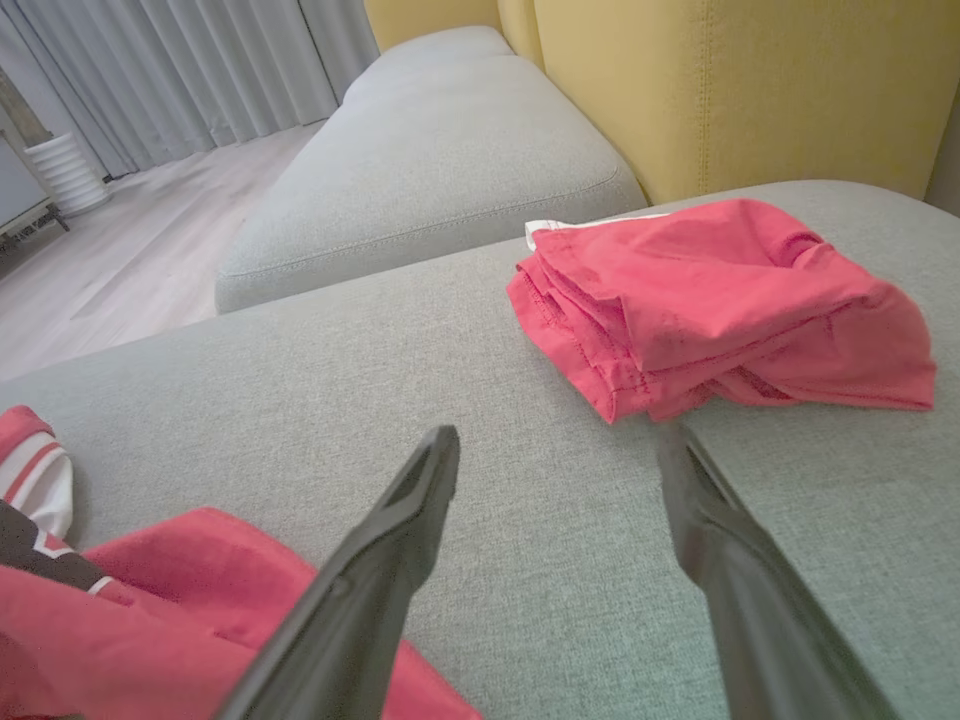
Query: How long is the folded garment at pixel 711,290, in centimeters?
Result: roughly 16.7 cm
